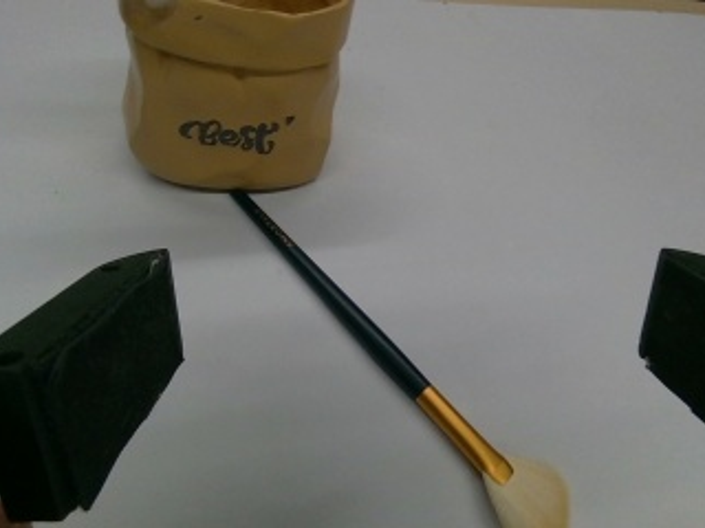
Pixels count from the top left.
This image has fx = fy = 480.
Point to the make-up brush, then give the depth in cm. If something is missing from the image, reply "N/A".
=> column 351, row 324, 16.4 centimetres
